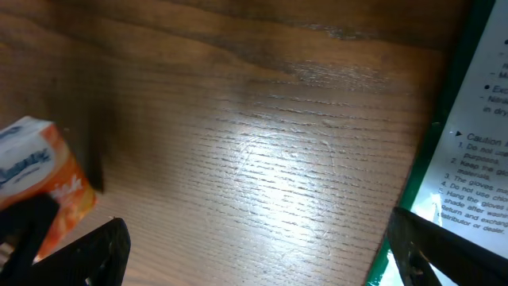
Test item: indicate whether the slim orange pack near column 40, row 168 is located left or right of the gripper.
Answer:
left
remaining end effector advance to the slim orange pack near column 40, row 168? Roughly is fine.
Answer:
2in
